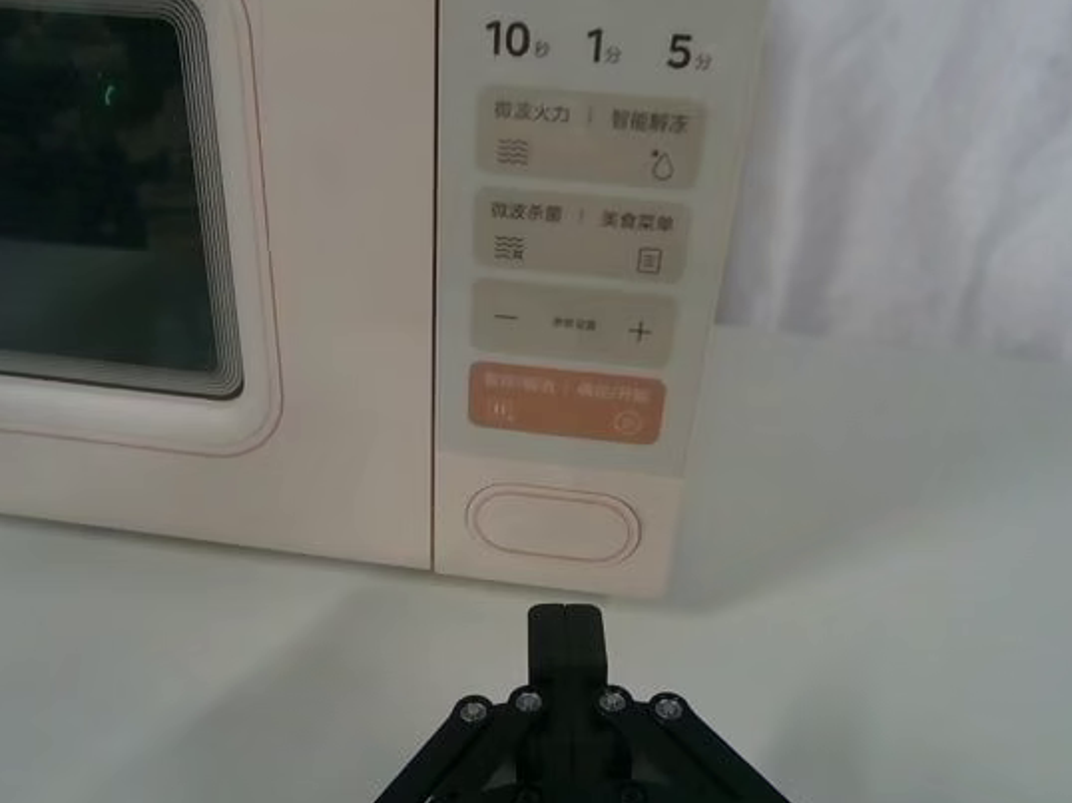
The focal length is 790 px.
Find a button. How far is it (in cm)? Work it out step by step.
Location: (556, 525)
Endpoints: (468, 514), (640, 534)
Size in pixels = √((640 - 468)² + (534 - 514)²) = 173 px
Physical size ≈ 5.6 cm
Distance = focal length × physical size / size in pixels = 790 × 5.6 / 173 = 25.6 cm
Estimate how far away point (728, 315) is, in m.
0.564
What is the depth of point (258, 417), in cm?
25.3
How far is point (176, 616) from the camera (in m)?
0.265
